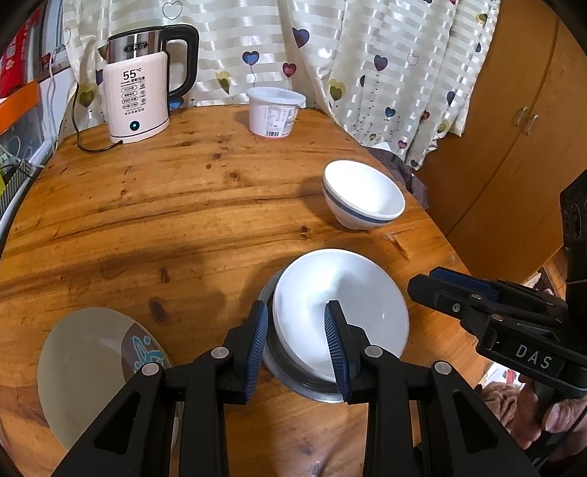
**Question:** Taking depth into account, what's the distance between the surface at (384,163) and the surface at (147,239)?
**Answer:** I'd say 79.9 cm.

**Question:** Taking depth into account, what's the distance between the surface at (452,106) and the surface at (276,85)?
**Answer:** I'd say 69.6 cm.

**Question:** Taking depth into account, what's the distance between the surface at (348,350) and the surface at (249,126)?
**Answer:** I'd say 47.2 cm.

